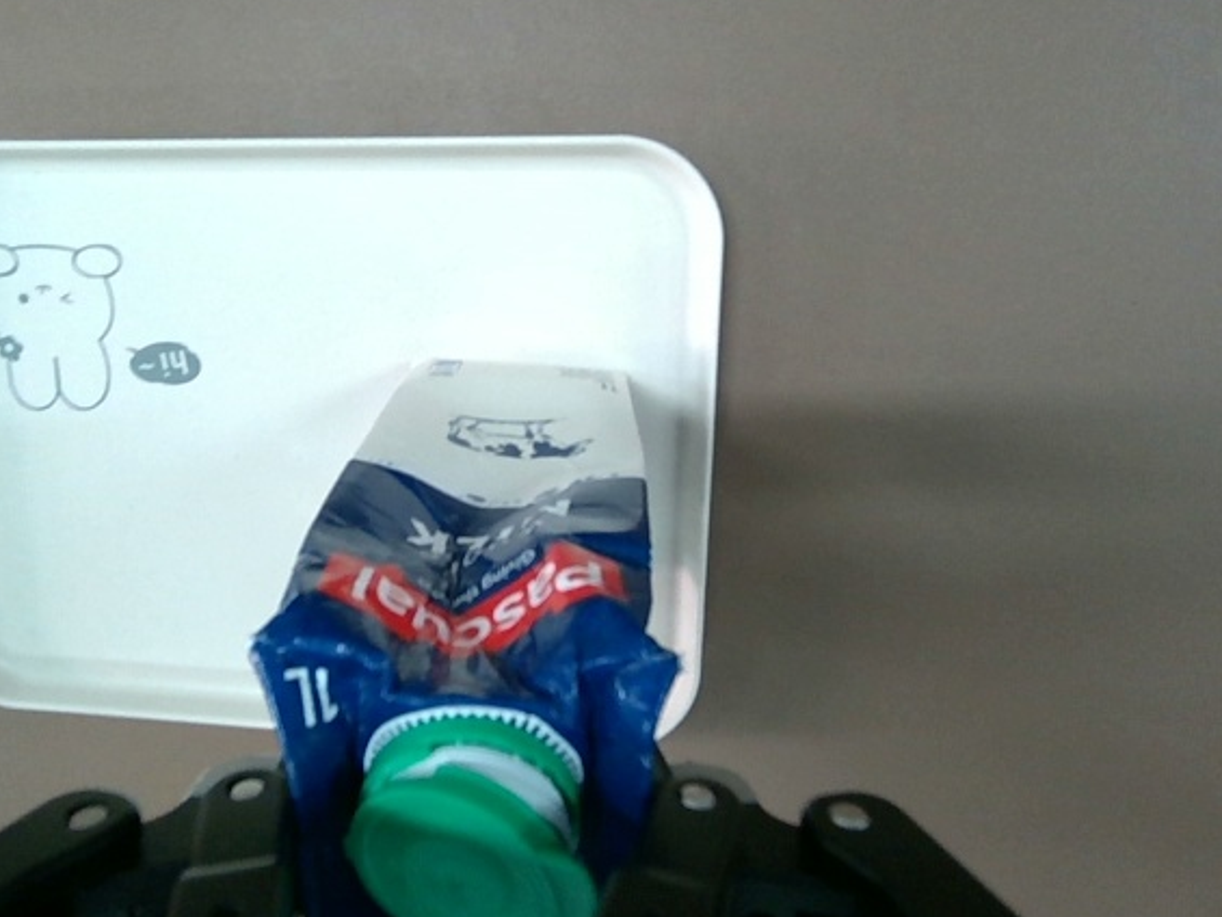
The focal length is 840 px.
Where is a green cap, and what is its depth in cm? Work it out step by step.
Location: (461, 838)
Endpoints: (353, 821), (576, 821)
Size in the image = 576 - 353 = 223 px
Physical size ≈ 3.1 cm
Depth = focal length × physical size / size in the image = 840 × 3.1 / 223 = 11.7 cm
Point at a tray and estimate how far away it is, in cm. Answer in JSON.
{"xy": [226, 299], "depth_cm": 30.7}
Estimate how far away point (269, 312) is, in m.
0.30
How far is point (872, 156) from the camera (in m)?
0.27
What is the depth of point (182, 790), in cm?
35.1
